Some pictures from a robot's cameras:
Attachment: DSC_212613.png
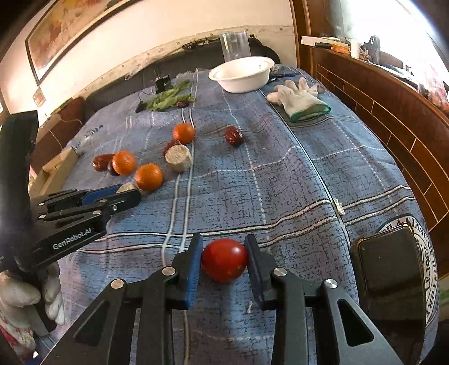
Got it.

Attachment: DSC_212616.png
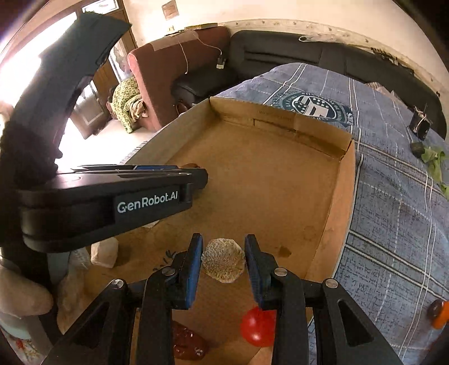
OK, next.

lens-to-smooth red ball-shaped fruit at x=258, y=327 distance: 8 centimeters
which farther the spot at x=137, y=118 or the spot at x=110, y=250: the spot at x=137, y=118
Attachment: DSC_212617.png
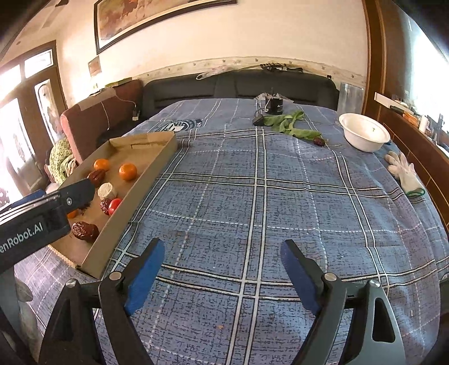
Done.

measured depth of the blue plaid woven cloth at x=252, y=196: 23 centimeters
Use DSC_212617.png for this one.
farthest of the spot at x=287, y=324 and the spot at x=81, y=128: the spot at x=81, y=128
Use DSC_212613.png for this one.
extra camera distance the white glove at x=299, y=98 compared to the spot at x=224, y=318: 13 centimeters
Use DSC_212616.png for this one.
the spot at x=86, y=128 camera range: 205 centimeters
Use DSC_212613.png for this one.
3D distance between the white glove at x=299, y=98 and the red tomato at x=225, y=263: 26 centimeters
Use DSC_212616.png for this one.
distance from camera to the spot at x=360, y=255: 11 centimeters
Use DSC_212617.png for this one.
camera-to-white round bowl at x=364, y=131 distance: 33 centimeters
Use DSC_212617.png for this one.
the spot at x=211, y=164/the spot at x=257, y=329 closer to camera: the spot at x=257, y=329
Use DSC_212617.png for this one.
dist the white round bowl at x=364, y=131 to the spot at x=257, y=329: 51 centimeters
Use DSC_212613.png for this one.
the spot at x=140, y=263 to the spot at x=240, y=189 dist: 12 centimeters
